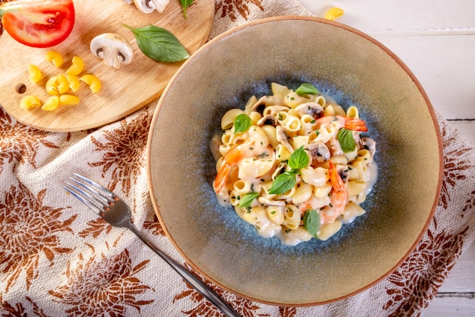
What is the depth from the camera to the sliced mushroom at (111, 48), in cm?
82.8
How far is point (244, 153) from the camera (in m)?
0.788
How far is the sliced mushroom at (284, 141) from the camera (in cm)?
78.9
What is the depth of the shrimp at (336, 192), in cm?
79.0
